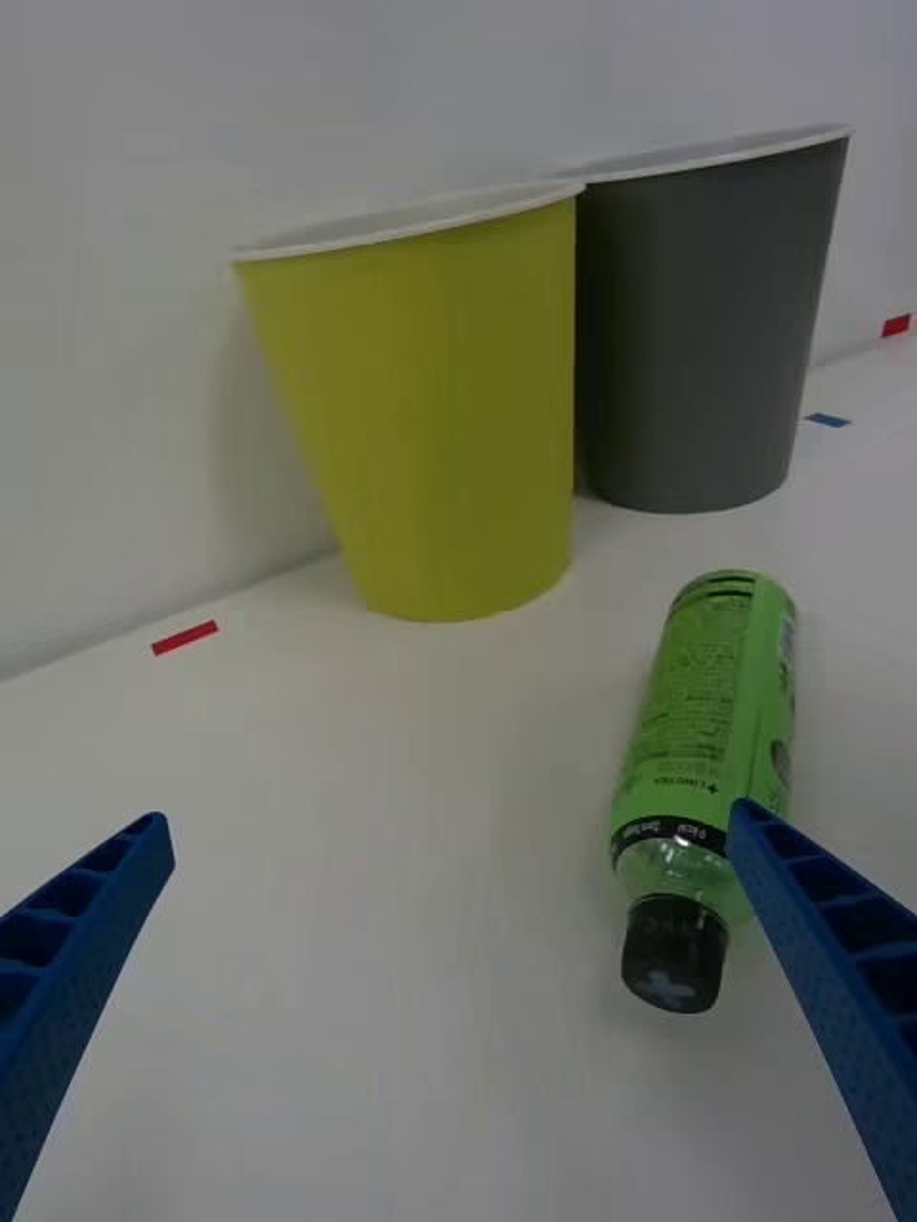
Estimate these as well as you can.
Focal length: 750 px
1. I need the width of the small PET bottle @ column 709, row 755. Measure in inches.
around 2.3 inches
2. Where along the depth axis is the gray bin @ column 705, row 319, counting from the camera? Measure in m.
around 0.468 meters
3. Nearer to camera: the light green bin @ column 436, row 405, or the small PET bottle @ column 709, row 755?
the small PET bottle
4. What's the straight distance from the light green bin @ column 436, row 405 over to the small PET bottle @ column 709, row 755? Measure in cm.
around 22.8 centimeters
